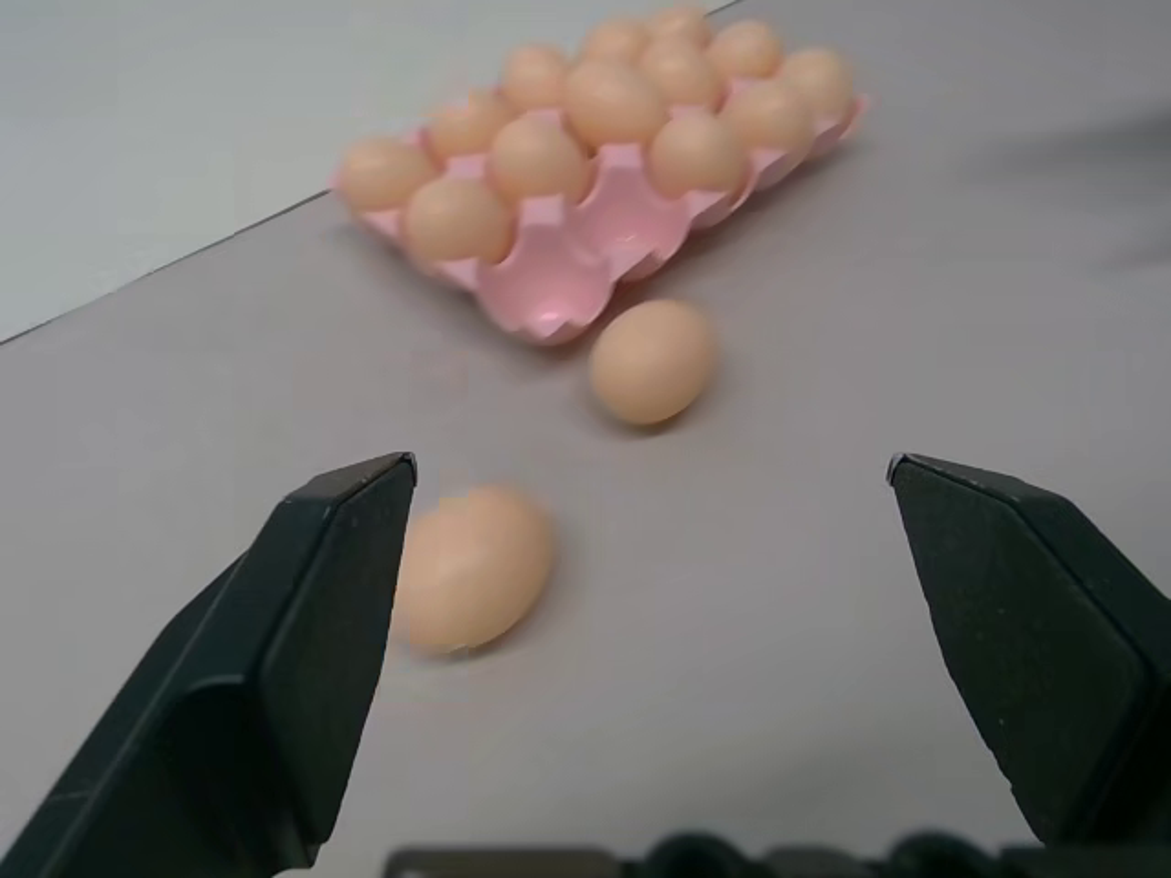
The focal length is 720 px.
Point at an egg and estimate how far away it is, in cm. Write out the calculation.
Pixel: (478, 562)
Edge pixels: (464, 647), (489, 487)
Size in the image = sqrt((489 - 464)^2 + (647 - 487)^2) = 162 px
True size: about 4.3 cm
Distance = focal length * true size / size in the image = 720 * 4.3 / 162 = 19.1 cm
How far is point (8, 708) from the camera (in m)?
0.188
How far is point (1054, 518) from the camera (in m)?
0.074
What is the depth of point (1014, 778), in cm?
7.4
